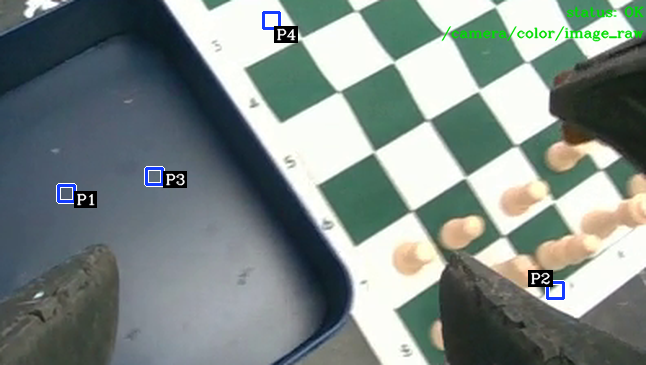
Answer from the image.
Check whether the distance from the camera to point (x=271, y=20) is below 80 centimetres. Yes
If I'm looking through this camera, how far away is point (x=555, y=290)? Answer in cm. The camera is 38.1 centimetres from point (x=555, y=290).
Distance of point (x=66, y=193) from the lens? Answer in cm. Close to 33.5 centimetres.
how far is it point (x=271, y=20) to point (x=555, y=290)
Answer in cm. My estimate is 21.0 centimetres.
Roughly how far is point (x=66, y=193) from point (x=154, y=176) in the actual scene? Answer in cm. Close to 4.3 centimetres.
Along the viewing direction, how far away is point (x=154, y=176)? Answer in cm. I'd say 34.6 centimetres.
